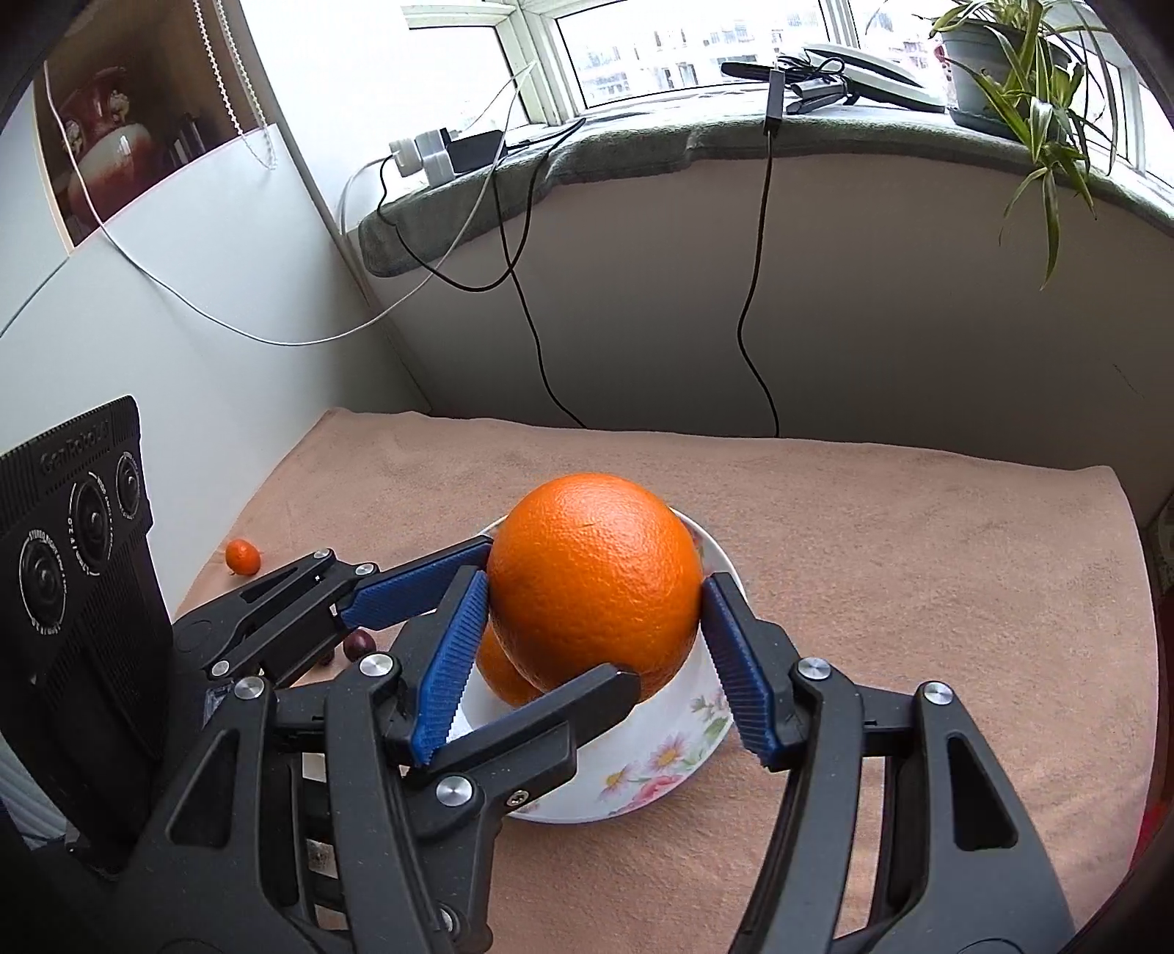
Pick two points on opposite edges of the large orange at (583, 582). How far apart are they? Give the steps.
Actual size ≈ 5.5 cm
Opposite edges: (489, 575), (700, 592)
Size in the image = sqrt((700 - 489)^2 + (592 - 575)^2) = 212 px
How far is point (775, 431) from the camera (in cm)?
43.8
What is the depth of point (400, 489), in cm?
36.5
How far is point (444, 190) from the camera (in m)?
0.39
